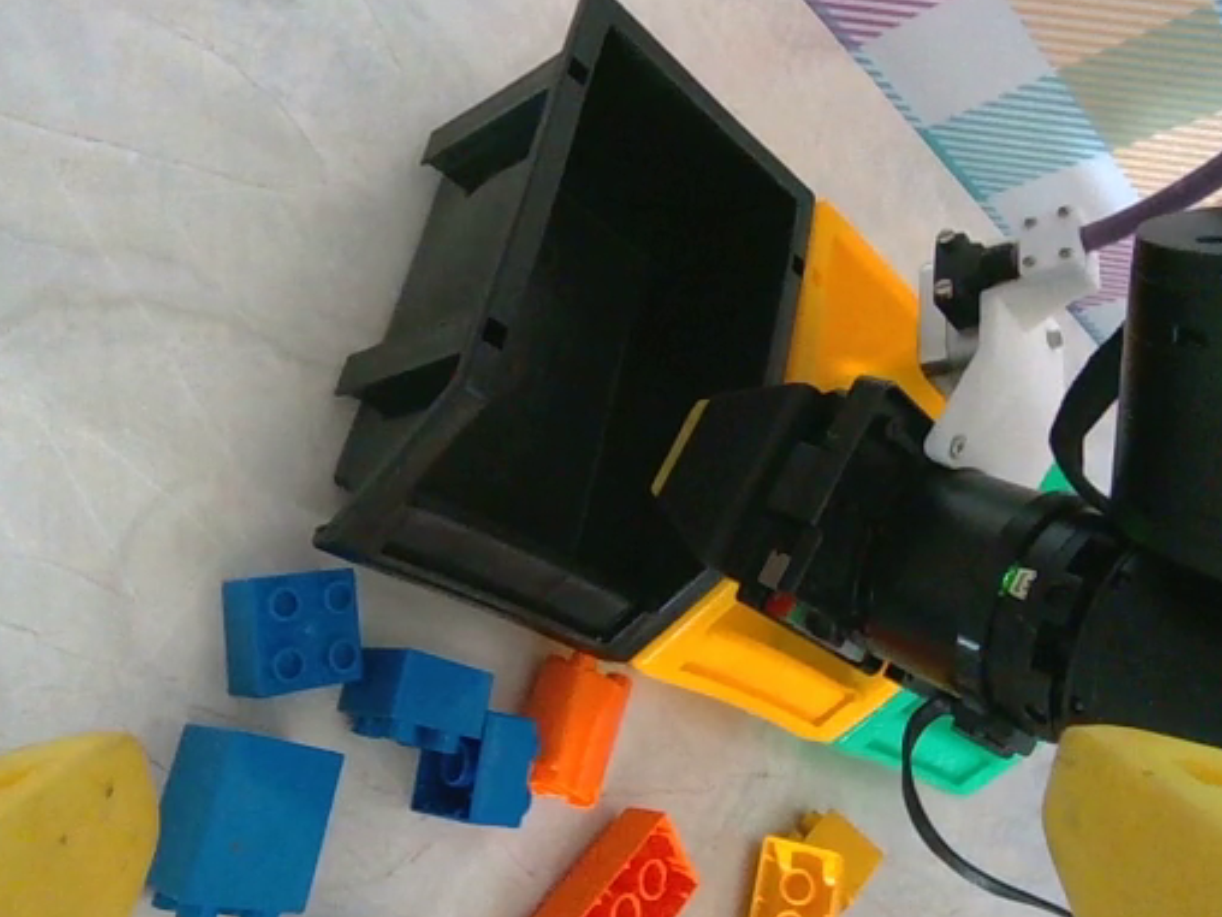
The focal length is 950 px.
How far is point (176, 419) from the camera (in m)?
0.26
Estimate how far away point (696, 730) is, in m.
0.38
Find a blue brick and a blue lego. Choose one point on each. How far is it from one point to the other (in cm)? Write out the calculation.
Blue brick: at (414, 696), depth ≈ 26.2 cm
Blue lego: at (248, 797), depth ≈ 22.6 cm
Difference across the image ≈ 3.6 cm
Depth difference = 26.2 − 22.6 = 3.6 cm
Total distance = √(difference across the image² + depth difference²) = √(3.6² + 3.6²) = 5.1 cm
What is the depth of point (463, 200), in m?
0.31
